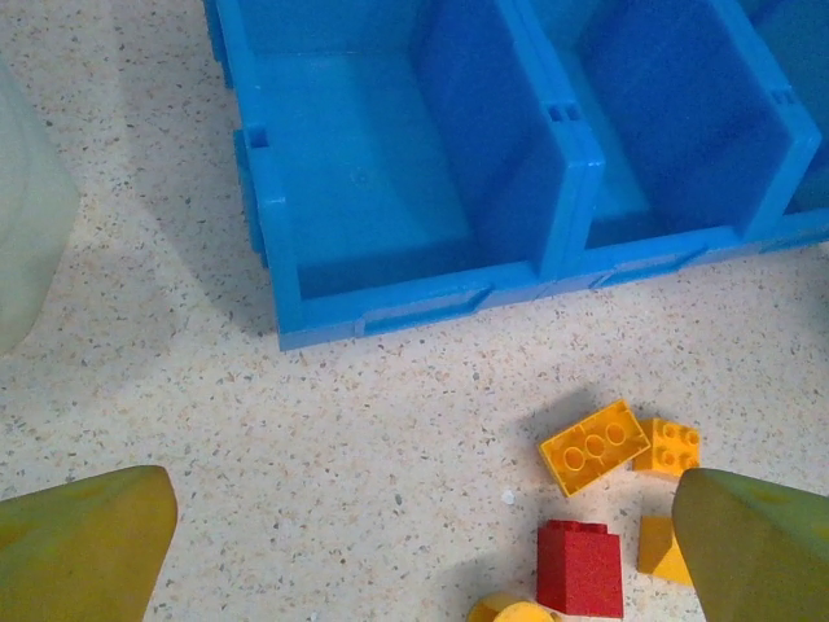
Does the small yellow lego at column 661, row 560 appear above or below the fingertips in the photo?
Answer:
below
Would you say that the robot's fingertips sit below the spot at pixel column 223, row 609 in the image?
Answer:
no
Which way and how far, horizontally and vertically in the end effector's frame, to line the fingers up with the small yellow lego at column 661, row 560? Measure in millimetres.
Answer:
132 to the right; 174 down
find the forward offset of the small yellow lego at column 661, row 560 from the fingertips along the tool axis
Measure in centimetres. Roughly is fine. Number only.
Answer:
12
